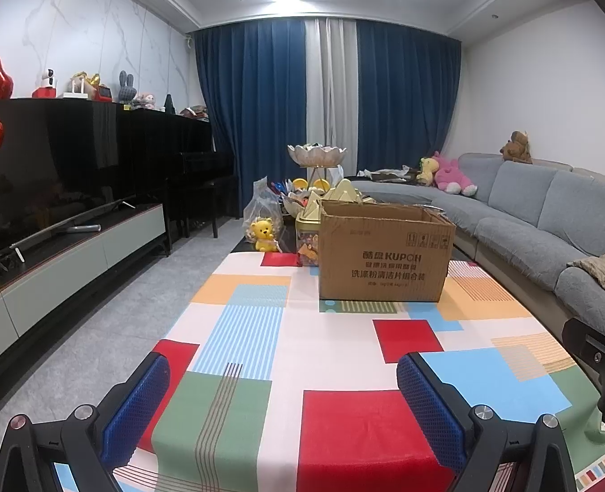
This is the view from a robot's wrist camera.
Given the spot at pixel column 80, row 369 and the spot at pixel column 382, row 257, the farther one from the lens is the spot at pixel column 80, row 369.
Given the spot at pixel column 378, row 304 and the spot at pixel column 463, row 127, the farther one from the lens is the spot at pixel column 463, row 127.
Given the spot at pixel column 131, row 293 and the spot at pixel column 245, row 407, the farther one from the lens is the spot at pixel column 131, row 293.
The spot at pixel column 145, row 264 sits 1693 millimetres from the camera.
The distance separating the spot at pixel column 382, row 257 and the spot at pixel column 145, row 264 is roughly 1749 millimetres.
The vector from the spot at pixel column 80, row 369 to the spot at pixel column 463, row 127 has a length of 3841 millimetres.
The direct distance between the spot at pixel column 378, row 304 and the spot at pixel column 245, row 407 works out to 299 millimetres.
